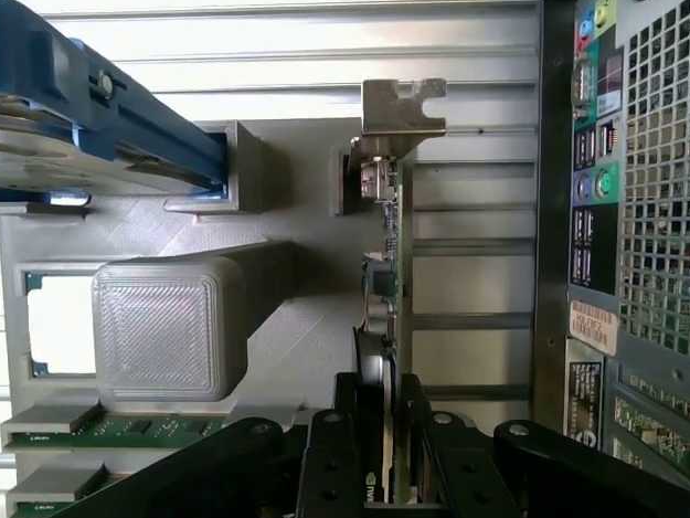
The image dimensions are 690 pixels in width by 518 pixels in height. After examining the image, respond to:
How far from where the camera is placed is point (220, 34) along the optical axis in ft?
0.740

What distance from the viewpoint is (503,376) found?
0.233 metres

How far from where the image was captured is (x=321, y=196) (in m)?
0.224

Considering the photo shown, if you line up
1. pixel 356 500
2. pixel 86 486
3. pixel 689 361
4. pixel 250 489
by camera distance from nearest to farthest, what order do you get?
pixel 356 500 → pixel 250 489 → pixel 689 361 → pixel 86 486

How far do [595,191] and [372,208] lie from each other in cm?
10.1

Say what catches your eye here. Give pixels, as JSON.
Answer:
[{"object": "gpu", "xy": [390, 250]}]

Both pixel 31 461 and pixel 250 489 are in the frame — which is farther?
pixel 31 461

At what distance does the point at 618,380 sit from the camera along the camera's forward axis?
0.671 feet

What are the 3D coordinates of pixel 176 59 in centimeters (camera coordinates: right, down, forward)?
(-8.9, -10.5, 22.7)

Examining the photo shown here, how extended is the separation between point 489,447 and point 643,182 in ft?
0.393

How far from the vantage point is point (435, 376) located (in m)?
0.235

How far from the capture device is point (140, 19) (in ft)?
0.743

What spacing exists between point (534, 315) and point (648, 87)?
110 millimetres

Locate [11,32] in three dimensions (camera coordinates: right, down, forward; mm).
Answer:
(-56, -38, 72)

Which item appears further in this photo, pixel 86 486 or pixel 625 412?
pixel 86 486

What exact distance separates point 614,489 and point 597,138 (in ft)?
0.502

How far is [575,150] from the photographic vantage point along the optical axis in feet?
0.669

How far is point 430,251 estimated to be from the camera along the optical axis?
23.1 cm
